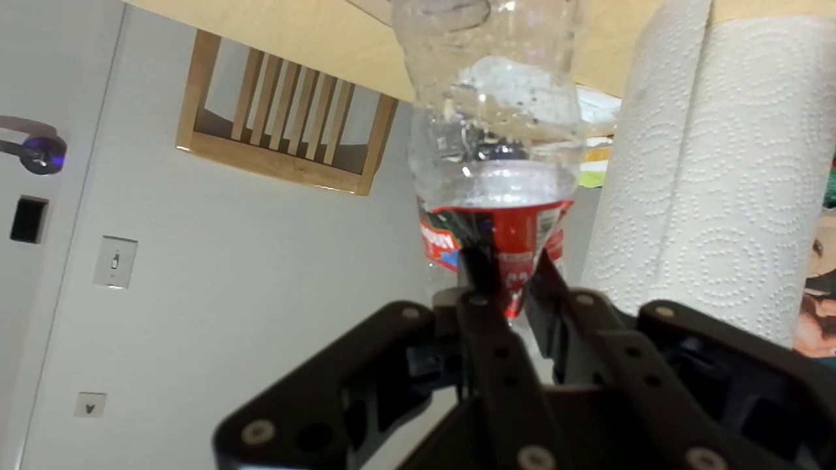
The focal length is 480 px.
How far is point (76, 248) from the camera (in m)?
1.067
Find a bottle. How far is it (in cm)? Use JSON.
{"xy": [494, 152], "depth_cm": 14.8}
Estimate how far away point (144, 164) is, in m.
1.096
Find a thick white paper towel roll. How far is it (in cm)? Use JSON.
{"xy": [707, 217], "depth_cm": 28.9}
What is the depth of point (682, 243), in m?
0.295
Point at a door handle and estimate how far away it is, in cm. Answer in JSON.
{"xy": [42, 151], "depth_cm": 110.2}
